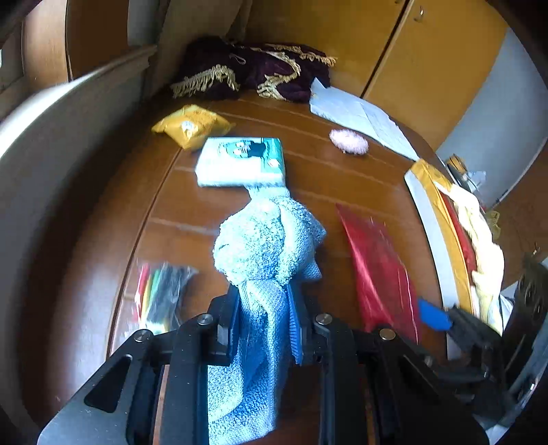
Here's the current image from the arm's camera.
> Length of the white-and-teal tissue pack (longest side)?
~7.7cm
